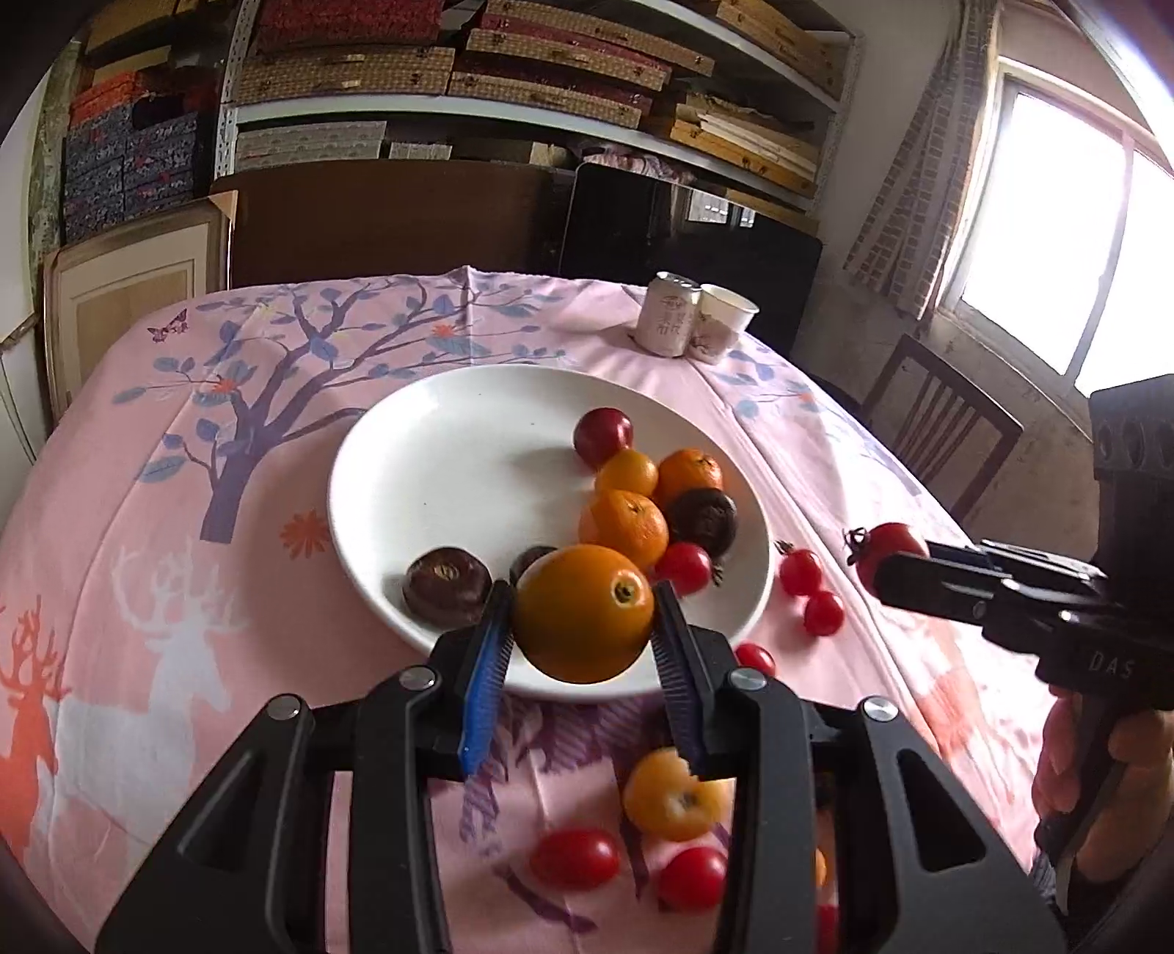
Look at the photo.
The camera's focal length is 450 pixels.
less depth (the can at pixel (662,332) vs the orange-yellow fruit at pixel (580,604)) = orange-yellow fruit
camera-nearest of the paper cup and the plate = plate
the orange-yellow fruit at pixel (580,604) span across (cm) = 3.4
